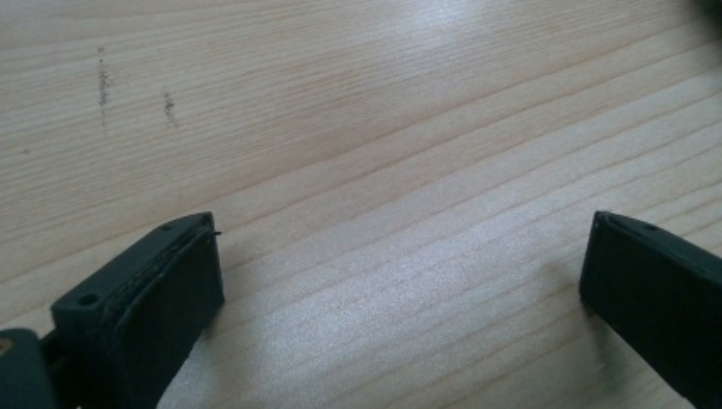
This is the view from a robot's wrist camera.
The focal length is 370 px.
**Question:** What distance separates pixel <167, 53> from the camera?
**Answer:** Roughly 136 mm.

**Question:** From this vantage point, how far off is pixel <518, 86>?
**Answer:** It's 128 mm away.

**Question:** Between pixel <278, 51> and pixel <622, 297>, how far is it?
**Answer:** The distance is about 128 mm.

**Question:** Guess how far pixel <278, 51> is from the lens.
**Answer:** Maybe 136 mm.

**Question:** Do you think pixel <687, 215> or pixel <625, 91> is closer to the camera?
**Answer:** Pixel <687, 215> is closer to the camera.

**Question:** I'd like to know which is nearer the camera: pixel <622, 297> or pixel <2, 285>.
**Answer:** Pixel <622, 297>.

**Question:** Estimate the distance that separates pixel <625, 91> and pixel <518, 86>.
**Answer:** Roughly 37 mm.

